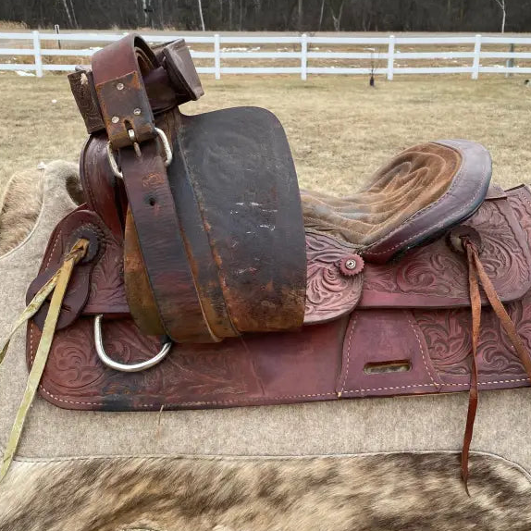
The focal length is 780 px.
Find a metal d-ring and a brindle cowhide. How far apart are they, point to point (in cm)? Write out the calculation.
Metal d-ring: pixel (117, 363), depth ~ 85.9 cm
Brindle cowhide: pixel (233, 483), depth ~ 86.8 cm
Gap in the image plane ~ 18.5 cm
Depth gap = 86.8 - 85.9 = 0.9 cm
Distance = sqrt(gap in the image plane**2 + depth gap**2) = sqrt(18.5**2 + 0.9**2) = 18.5 cm
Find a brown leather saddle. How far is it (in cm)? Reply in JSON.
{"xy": [286, 266], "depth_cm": 80.3}
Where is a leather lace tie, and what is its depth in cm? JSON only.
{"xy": [514, 339], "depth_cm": 85.3}
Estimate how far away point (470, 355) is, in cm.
88.0
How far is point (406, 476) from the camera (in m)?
0.869
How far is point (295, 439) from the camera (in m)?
0.873
